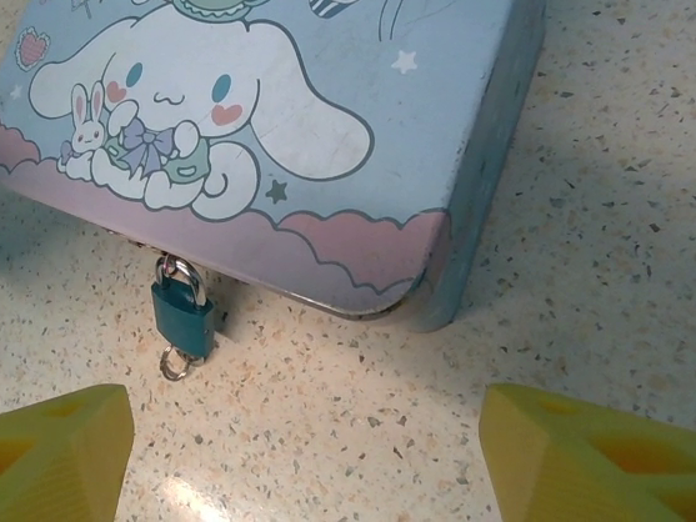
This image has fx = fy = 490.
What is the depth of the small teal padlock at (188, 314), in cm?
18.0
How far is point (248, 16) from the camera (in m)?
0.134
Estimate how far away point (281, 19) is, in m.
0.128
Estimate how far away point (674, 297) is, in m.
0.140
